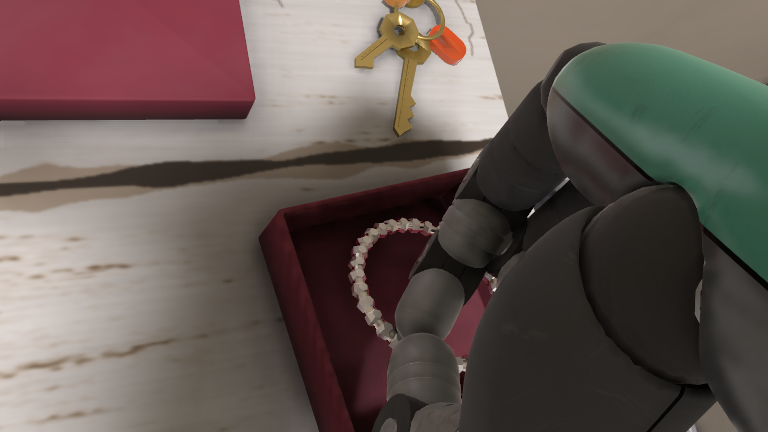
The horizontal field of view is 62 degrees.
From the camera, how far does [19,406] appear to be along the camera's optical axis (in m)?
0.195

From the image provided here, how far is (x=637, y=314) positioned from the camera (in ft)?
0.295

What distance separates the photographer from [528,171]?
0.579 feet

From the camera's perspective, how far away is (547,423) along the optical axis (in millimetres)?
102

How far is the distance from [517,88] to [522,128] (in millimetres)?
649

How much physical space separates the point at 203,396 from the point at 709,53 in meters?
0.803

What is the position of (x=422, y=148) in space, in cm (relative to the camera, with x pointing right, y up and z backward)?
(1.7, 3.0, -28.7)

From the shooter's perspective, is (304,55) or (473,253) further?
(304,55)

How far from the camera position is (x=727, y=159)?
3.48 inches

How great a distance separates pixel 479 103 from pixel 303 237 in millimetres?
117

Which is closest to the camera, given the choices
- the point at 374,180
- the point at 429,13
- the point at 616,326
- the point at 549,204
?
the point at 616,326

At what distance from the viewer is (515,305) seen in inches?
4.14

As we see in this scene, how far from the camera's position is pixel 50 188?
0.219 metres

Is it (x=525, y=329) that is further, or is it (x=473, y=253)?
(x=473, y=253)

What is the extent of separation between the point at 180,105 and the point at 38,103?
46 millimetres

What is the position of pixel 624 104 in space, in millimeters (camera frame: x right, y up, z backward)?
(43, 20, -116)

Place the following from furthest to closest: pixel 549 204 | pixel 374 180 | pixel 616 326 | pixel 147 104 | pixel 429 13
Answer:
1. pixel 429 13
2. pixel 374 180
3. pixel 147 104
4. pixel 549 204
5. pixel 616 326

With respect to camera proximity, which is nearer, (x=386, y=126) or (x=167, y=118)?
(x=167, y=118)

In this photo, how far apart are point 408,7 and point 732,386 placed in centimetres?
26.4

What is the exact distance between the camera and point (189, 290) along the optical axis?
0.226 meters

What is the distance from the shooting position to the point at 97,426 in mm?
201

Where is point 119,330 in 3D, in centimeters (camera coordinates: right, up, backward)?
(-8.8, -3.8, -21.3)
